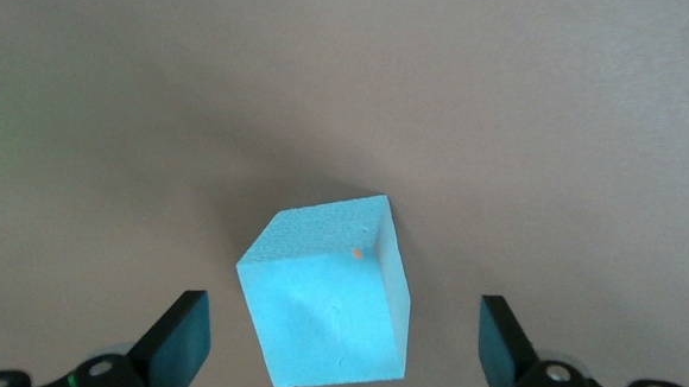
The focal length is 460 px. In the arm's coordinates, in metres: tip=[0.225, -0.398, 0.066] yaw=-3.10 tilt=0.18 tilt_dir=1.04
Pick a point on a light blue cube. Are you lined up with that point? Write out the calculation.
Light blue cube: pixel (328, 299)
Spot straight below the gripper: (351, 296)
Error right in the picture: about -0.009 m
Error up in the picture: about -0.002 m
Picture right, in the arm's axes = (cos(yaw), sin(yaw)) = (cos(-3.10), sin(-3.10)) = (-0.999, -0.042)
Picture up, in the arm's axes = (-sin(yaw), cos(yaw)) = (0.042, -0.999)
Move = error right * picture right + error up * picture up = -0.009 * (-0.999, -0.042) + (-0.002) * (0.042, -0.999) = (0.009, 0.002) m
Goal = tip + move = (0.225, -0.398) + (0.009, 0.002) = (0.234, -0.396) m
Length of the move = sqrt(0.009^2 + 0.002^2) = 0.009 m
Lined up (within 0.02 m)? 0.009 < 0.02, so yes
